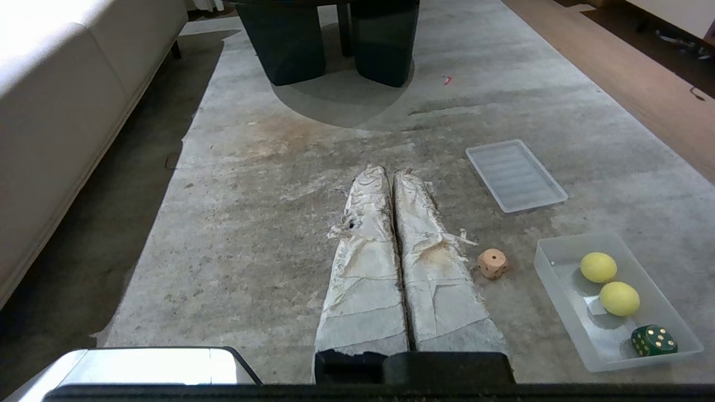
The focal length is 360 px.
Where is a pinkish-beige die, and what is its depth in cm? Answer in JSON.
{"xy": [491, 263], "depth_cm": 79.0}
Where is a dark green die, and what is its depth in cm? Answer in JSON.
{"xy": [653, 340], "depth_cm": 64.6}
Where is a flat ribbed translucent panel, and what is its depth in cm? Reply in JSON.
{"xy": [515, 174], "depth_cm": 103.6}
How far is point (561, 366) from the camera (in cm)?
67.9
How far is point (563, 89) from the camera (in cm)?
133.1
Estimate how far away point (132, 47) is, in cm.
122.7
